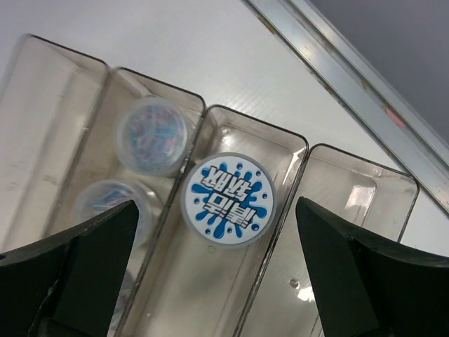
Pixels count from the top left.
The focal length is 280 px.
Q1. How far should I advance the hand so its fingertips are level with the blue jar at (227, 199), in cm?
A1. 2.3 cm.

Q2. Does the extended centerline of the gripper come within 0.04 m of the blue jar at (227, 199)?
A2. Yes.

